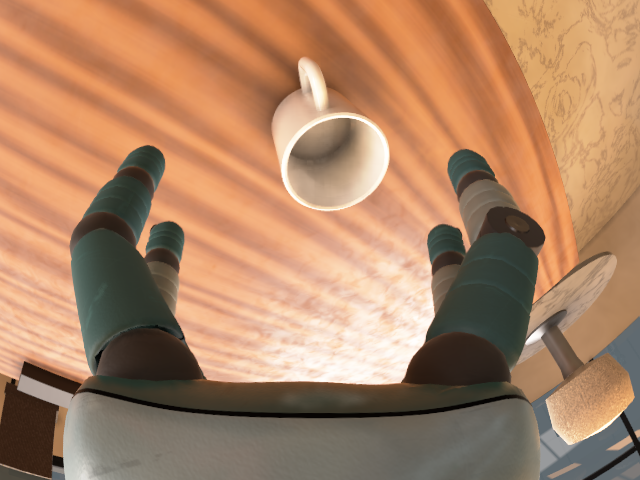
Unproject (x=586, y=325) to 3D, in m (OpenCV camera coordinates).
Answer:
(2.411, 0.774, 2.120)

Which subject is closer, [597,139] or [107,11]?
[107,11]

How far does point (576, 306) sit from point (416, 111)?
1.543 m

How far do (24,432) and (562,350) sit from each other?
245.2cm

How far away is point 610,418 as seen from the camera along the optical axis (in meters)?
0.717

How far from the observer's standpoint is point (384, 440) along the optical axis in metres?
0.030

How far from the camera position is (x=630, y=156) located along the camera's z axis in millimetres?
1684

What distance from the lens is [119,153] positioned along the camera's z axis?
10.88 inches

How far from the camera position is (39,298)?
1.193 feet

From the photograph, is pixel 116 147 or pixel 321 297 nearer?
pixel 116 147

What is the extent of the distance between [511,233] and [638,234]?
11.461 feet

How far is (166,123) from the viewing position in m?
0.273

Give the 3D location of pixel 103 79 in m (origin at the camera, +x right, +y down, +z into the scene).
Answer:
(-0.200, -0.149, 0.223)

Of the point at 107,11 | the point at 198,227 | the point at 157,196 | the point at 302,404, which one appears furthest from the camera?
the point at 198,227

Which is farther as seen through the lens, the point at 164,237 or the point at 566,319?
the point at 566,319

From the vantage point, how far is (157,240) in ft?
0.397

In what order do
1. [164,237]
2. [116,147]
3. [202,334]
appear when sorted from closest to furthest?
[164,237] → [116,147] → [202,334]

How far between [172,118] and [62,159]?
0.447 feet

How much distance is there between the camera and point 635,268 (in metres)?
1.895

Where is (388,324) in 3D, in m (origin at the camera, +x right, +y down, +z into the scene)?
(0.141, 0.174, 0.634)

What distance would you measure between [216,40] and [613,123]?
8.009ft

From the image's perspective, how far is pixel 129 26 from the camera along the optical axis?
0.200m

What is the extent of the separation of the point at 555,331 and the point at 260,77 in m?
1.541
